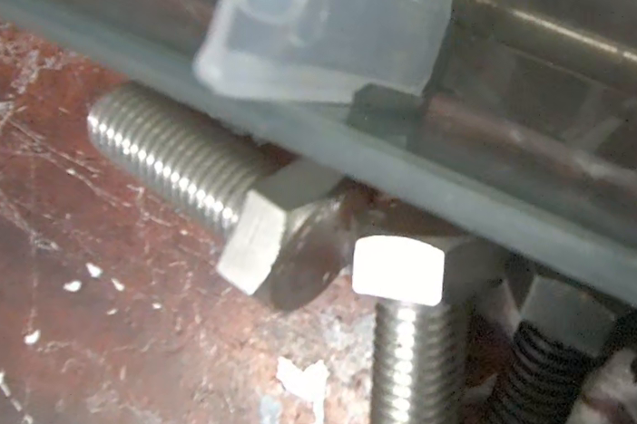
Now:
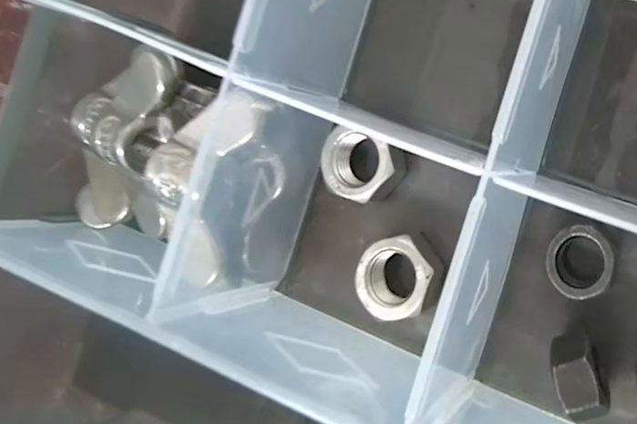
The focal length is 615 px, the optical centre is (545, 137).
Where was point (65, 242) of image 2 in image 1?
out of view
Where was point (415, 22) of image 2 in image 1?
out of view
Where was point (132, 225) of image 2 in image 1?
out of view
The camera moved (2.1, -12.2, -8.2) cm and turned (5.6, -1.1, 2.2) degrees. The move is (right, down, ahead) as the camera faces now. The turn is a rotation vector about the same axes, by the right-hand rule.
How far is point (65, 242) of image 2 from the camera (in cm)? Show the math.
Match in image 1: out of view, so can't triangulate
Estimated depth ≈ 18.6 cm
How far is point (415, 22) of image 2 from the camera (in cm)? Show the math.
Match in image 1: out of view, so can't triangulate
Estimated depth ≈ 20.6 cm
